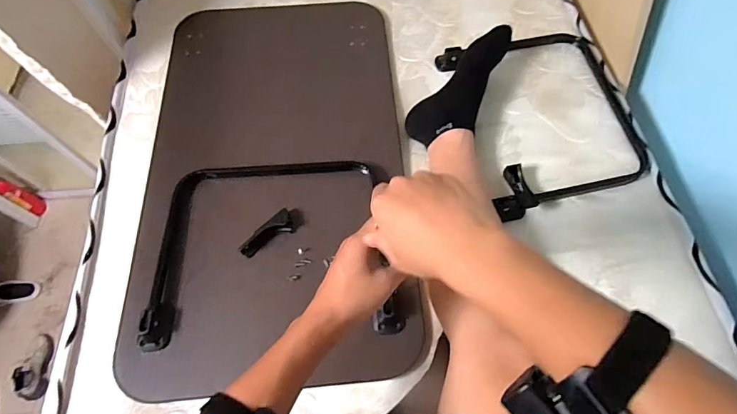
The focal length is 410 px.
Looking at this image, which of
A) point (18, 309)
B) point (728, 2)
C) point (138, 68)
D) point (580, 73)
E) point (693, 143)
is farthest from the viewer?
point (18, 309)

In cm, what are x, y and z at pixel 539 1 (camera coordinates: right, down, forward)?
(32.6, -39.0, 77.0)

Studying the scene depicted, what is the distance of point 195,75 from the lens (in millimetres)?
747

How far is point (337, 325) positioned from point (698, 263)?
486 mm

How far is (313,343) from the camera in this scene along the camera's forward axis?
0.356 meters

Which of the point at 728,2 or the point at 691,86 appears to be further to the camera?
the point at 691,86

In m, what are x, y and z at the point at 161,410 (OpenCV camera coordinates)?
(-0.255, 0.252, 0.517)

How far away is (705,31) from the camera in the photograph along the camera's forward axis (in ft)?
1.884

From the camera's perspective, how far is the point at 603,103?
25.60 inches

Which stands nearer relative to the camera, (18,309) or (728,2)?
(728,2)

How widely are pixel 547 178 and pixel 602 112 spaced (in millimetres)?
156

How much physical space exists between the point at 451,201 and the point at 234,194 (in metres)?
0.421

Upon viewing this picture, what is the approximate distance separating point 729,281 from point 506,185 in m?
0.330

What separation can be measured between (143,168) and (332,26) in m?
0.424

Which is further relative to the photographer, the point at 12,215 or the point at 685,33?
the point at 12,215

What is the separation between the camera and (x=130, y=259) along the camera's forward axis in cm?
59.6

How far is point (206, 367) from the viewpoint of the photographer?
1.721ft

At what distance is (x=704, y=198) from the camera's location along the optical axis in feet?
1.922

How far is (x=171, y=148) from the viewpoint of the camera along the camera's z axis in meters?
0.672

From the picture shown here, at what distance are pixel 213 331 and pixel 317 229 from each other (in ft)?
0.623

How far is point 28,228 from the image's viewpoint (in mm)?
2339

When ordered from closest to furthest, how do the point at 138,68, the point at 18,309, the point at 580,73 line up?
the point at 580,73 < the point at 138,68 < the point at 18,309

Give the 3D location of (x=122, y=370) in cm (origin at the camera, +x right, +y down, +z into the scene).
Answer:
(-30.3, 20.2, 51.9)
